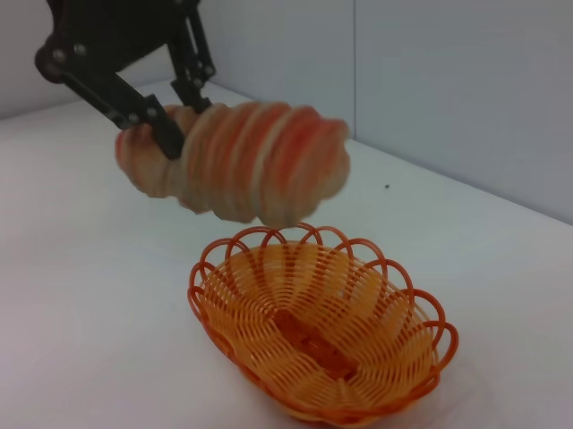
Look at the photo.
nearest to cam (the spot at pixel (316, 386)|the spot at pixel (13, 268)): the spot at pixel (316, 386)
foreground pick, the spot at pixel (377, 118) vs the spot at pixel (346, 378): the spot at pixel (346, 378)
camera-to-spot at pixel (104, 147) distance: 709 mm
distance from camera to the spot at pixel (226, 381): 340 mm
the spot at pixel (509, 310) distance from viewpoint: 378 mm
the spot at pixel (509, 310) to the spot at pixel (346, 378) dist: 131 mm
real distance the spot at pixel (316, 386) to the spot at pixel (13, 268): 297 mm
